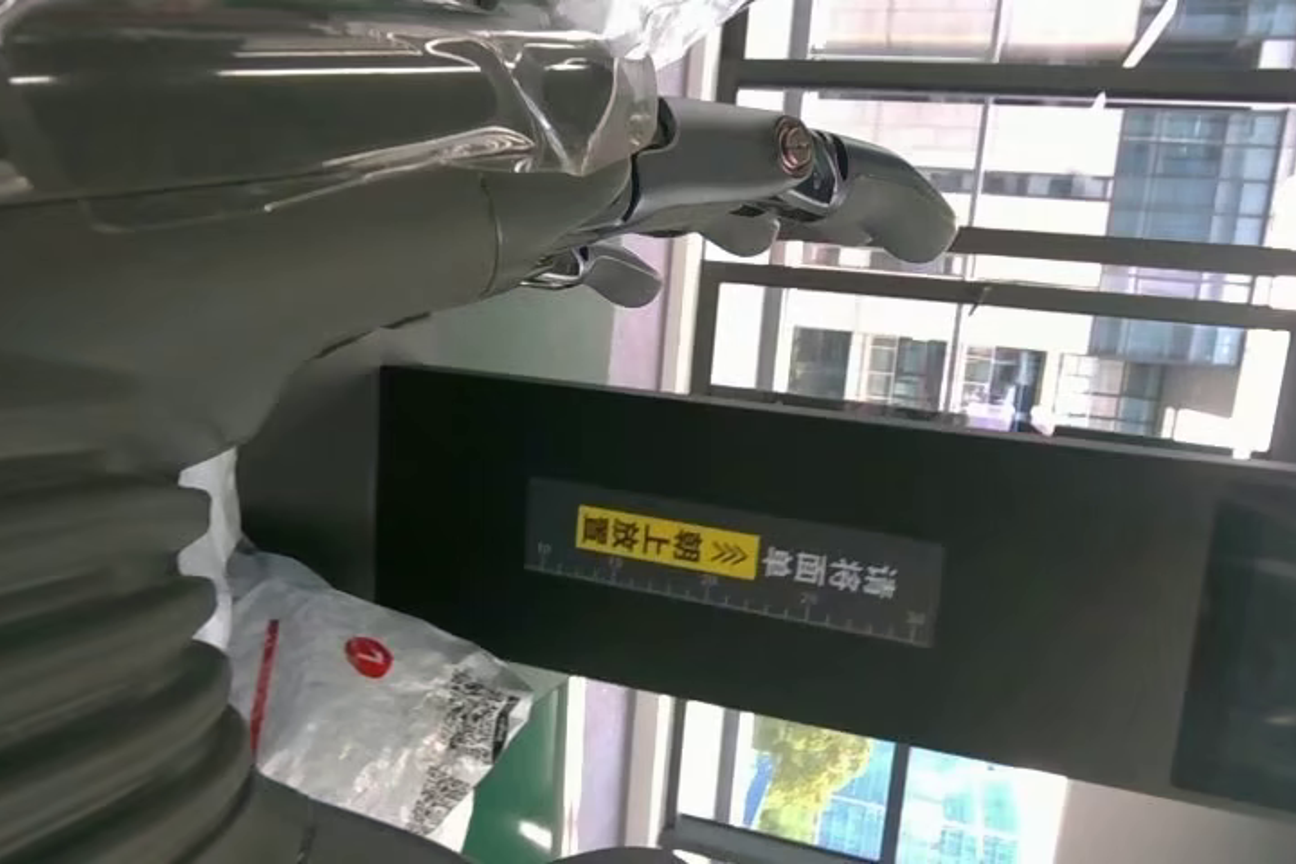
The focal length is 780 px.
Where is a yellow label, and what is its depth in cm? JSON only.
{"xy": [645, 539], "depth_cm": 35.6}
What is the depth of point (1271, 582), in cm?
29.5
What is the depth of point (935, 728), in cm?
33.2
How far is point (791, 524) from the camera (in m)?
0.338
